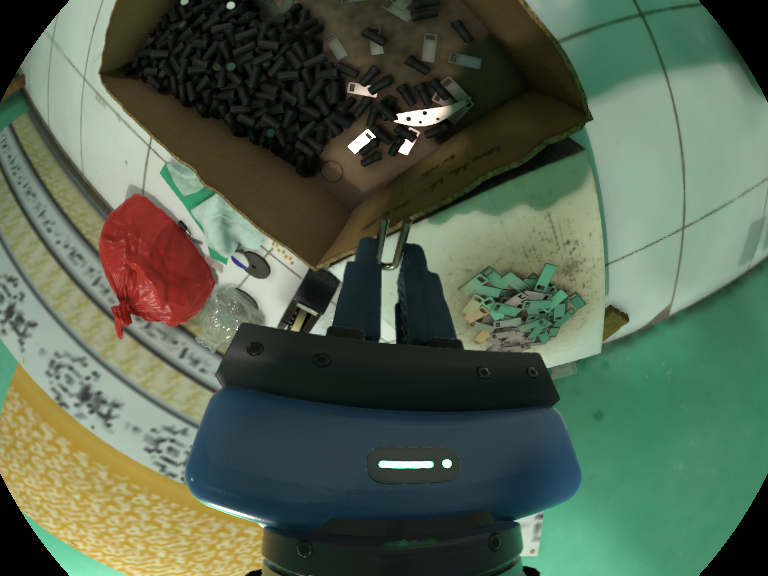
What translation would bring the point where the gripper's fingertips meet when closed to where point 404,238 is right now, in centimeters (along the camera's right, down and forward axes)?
(0.9, -1.1, -1.5)

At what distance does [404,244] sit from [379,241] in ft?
0.046

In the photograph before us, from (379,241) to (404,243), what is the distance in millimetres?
14

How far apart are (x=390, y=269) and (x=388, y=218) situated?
4.0cm

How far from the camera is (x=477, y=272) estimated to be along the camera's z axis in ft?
0.686

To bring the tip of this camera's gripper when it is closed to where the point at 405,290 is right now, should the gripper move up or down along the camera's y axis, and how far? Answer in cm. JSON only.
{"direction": "down", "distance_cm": 1.7}

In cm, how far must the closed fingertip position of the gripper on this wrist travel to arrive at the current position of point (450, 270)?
8.2

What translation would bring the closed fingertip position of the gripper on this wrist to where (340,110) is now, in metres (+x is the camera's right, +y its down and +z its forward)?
(-0.042, -0.147, 0.042)

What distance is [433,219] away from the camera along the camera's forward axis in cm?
18.0

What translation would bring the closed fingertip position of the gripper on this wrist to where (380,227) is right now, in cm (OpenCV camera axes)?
(-0.4, -1.5, -2.1)

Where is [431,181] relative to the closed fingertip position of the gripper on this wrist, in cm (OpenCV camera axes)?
(3.4, -6.6, 3.2)

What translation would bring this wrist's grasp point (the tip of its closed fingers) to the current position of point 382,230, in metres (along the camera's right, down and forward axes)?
(-0.003, -0.014, -0.020)

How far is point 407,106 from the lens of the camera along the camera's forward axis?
20.1 cm

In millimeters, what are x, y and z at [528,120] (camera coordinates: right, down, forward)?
(100, -116, 132)

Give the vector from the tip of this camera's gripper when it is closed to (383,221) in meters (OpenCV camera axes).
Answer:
(-0.003, -0.018, -0.025)

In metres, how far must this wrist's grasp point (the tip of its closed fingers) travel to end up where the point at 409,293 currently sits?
0.050

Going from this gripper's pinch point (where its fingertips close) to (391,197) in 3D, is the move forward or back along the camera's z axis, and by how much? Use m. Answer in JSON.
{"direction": "forward", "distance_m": 0.073}

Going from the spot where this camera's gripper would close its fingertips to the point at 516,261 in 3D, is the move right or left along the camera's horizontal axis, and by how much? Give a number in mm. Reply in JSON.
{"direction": "right", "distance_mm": 106}

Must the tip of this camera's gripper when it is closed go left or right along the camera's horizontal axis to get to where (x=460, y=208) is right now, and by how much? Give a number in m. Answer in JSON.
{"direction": "right", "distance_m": 0.051}

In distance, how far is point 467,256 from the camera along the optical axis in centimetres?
19.9
